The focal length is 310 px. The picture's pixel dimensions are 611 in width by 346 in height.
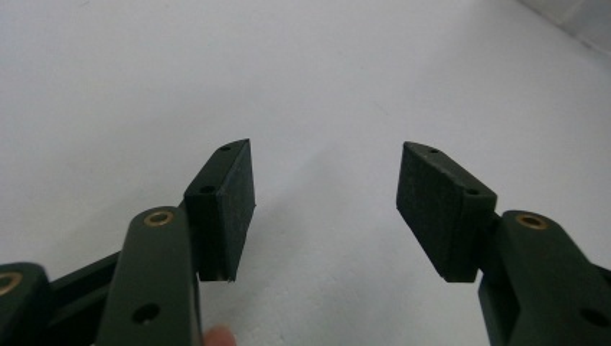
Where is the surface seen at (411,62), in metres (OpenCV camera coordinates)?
(0.070, -0.073, 0.207)

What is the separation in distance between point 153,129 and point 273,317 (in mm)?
97

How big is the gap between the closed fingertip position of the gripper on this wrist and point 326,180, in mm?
40

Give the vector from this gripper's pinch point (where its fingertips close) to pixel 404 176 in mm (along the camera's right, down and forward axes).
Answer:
(29, 6, -2)

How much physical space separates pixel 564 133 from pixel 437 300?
0.157 meters

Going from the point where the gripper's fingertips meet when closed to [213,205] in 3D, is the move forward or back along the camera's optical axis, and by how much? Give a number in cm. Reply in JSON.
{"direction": "back", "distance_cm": 3.3}

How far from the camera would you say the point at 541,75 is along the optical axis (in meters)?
0.232

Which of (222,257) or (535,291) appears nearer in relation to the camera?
(535,291)

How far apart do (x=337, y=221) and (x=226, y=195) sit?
0.225 ft

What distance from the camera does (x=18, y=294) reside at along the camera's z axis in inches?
2.09

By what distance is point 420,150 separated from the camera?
99 mm

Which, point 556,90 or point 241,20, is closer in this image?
point 241,20

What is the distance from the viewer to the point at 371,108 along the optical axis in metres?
0.176

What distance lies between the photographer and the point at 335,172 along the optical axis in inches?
5.88

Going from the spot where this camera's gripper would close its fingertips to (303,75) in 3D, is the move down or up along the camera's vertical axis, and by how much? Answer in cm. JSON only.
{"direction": "up", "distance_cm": 5.1}

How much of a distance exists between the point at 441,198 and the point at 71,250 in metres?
0.124

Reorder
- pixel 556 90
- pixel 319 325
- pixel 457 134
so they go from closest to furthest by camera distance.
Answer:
pixel 319 325 < pixel 457 134 < pixel 556 90

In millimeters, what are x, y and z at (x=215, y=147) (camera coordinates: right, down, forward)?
(-41, -12, 143)

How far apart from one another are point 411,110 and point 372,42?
0.060 metres

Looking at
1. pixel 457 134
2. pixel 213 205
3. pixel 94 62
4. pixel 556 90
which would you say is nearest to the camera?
pixel 213 205

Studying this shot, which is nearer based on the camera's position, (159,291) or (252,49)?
(159,291)

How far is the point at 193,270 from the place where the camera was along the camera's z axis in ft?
0.204

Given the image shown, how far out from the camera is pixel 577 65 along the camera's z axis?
0.251m

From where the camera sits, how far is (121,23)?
0.172 m

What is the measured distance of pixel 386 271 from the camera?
0.424 feet

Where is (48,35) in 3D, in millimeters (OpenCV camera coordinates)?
(-131, -70, 158)

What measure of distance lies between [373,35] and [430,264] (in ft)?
0.513
